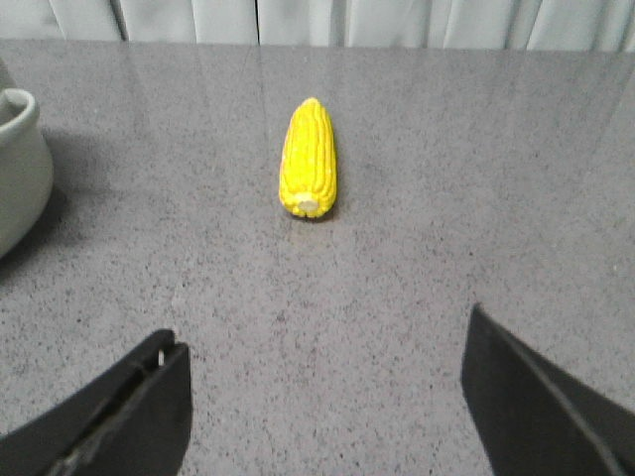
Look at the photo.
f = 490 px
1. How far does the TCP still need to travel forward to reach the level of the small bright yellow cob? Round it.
around 32 cm
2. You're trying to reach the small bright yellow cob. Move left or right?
left
